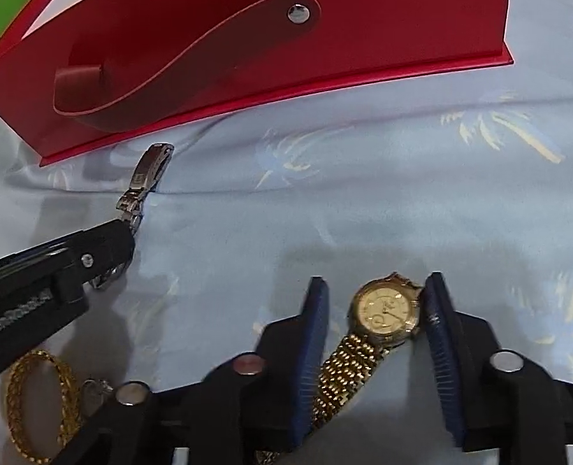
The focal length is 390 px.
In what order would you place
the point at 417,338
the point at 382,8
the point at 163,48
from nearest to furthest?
the point at 417,338 → the point at 382,8 → the point at 163,48

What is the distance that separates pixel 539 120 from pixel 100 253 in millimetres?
192

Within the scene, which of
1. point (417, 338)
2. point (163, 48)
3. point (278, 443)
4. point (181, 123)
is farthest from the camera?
point (181, 123)

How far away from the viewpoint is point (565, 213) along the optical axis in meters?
0.116

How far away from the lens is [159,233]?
17.6cm

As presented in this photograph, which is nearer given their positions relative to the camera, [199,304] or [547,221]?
[547,221]

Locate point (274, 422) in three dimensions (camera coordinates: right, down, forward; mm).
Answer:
(-4, 37, 72)

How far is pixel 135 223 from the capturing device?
7.17 inches

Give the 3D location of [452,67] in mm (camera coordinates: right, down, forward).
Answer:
(79, -81, 168)

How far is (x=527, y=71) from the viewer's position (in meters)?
0.154

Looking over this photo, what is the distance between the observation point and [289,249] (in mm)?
149

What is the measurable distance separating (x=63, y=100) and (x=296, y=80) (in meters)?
0.124

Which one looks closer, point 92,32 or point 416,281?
point 416,281

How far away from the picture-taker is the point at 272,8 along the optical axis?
14.8cm

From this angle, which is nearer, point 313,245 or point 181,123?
point 313,245

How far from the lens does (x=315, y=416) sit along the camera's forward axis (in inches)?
4.46

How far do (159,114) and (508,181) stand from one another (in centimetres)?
15.7

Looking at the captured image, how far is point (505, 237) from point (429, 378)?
0.056 meters

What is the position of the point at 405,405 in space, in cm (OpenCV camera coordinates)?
(3.3, 5.4, 10.8)

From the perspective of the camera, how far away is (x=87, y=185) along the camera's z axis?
0.721ft

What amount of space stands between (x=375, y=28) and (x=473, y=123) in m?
0.062

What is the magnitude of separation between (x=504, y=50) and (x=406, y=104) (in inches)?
2.55

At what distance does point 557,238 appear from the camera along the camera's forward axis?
11.3 cm
